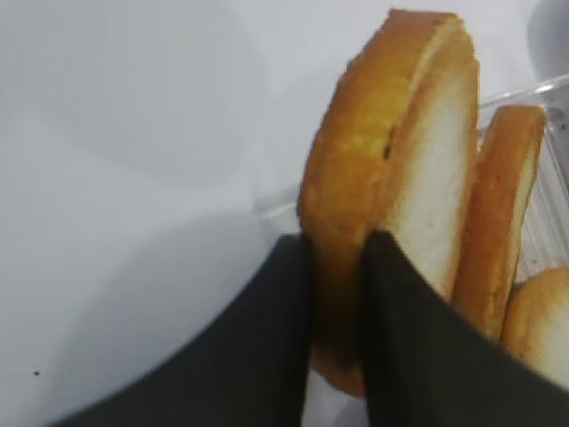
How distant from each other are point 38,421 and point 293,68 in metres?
0.204

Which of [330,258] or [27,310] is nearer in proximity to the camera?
[330,258]

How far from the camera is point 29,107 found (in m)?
0.305

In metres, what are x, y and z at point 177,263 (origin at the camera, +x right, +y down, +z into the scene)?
(-0.051, 0.024, 0.298)

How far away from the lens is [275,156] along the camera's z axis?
0.295m

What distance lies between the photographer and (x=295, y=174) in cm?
29.4

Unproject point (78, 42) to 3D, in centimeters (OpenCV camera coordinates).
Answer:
(-10.2, -8.5, 30.5)

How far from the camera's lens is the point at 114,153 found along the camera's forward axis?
0.988 feet

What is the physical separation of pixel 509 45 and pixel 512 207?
0.373 ft

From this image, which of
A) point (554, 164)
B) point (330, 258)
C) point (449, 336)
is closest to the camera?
point (449, 336)

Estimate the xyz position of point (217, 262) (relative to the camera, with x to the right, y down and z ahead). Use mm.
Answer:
(-32, 23, 296)

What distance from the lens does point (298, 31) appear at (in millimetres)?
297

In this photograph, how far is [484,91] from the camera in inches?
11.36

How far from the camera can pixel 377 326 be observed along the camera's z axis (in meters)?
0.094

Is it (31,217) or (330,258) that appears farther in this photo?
(31,217)

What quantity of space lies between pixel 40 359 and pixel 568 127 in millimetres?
274

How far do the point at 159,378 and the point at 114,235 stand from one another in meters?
0.238

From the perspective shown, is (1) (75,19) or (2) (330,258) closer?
(2) (330,258)

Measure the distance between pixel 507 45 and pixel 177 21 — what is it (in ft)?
0.543

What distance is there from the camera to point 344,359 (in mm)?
126

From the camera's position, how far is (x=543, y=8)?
11.32 inches

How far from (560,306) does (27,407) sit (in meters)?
0.243

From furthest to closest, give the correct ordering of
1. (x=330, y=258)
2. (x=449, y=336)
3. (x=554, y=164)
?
(x=554, y=164) → (x=330, y=258) → (x=449, y=336)
